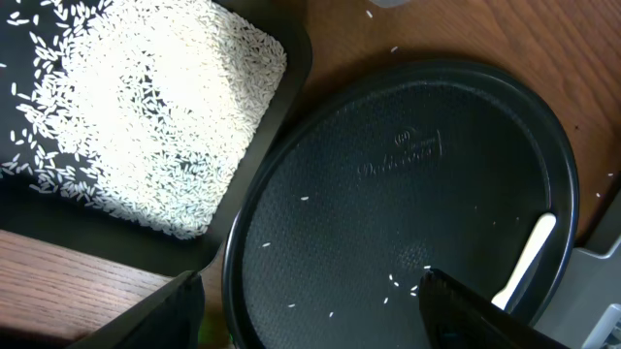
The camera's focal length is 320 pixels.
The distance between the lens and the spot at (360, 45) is 242 mm.
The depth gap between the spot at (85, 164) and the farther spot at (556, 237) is 132 mm.
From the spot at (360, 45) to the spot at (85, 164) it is 213 mm.
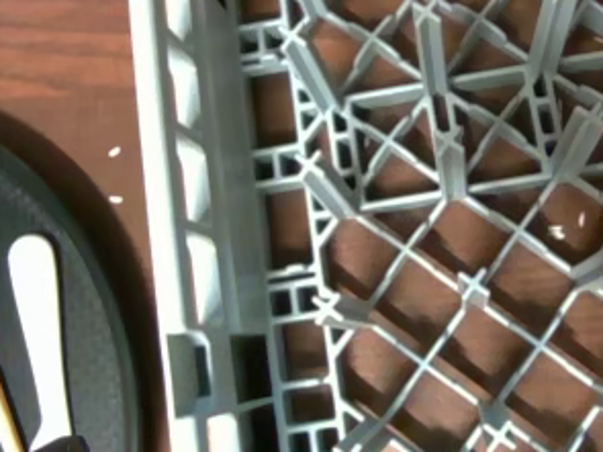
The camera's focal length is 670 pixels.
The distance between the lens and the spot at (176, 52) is 289 mm.
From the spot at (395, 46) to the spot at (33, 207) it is 203 mm.
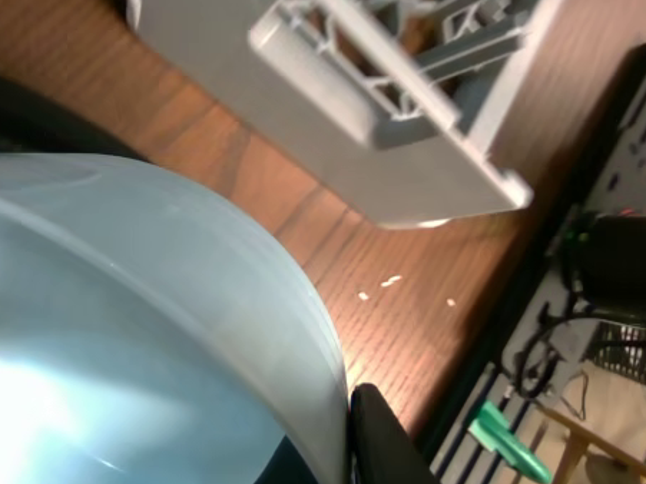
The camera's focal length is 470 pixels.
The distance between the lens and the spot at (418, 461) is 62 mm.
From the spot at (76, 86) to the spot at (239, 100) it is 62 mm.
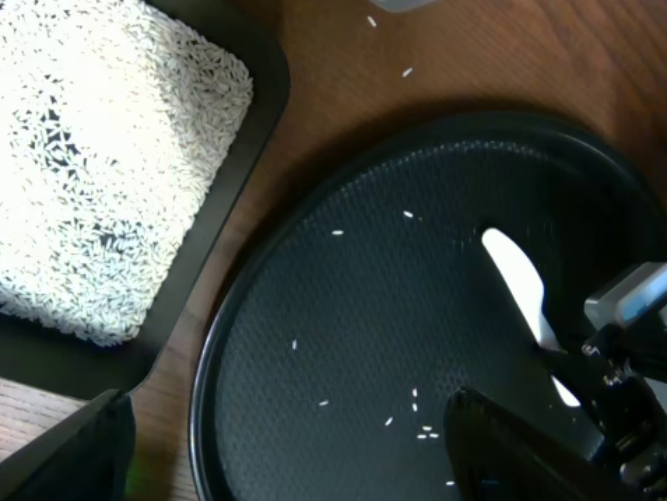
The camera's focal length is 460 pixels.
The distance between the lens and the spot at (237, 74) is 221 mm.
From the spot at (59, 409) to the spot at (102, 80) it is 176 mm.
